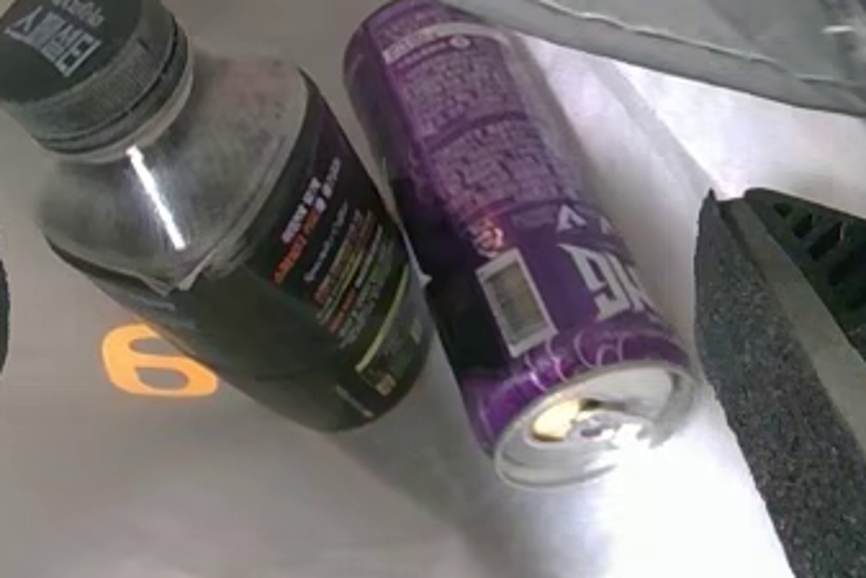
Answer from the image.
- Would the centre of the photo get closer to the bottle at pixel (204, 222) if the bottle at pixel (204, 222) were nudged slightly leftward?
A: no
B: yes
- A
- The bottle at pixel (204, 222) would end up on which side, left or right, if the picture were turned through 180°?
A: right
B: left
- A
